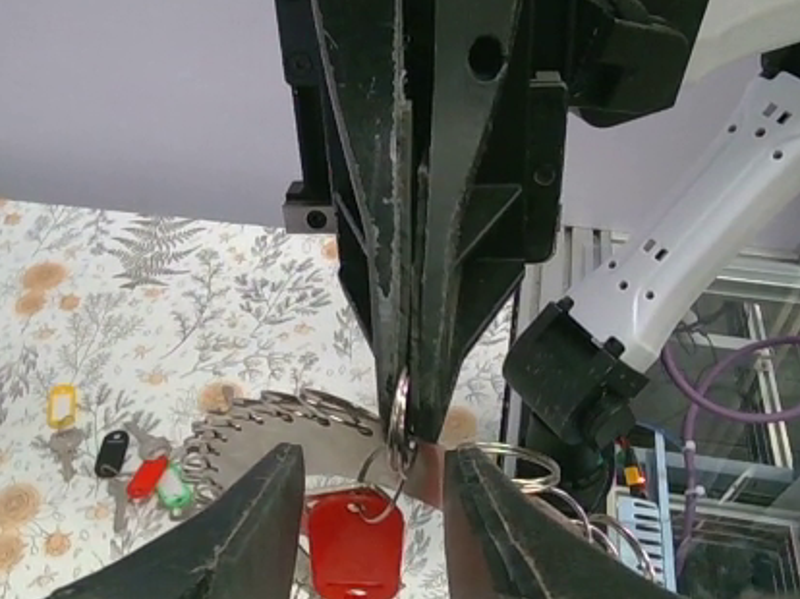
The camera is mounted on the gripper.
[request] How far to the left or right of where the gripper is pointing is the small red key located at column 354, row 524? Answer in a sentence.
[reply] Measured left/right from the fingertips, the small red key located at column 354, row 524 sits 0.3cm to the left.
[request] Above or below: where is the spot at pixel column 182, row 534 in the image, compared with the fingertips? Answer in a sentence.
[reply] In the image, the spot at pixel column 182, row 534 is below the fingertips.
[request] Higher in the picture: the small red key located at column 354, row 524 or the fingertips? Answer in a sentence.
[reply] In the picture, the fingertips appear higher than the small red key located at column 354, row 524.
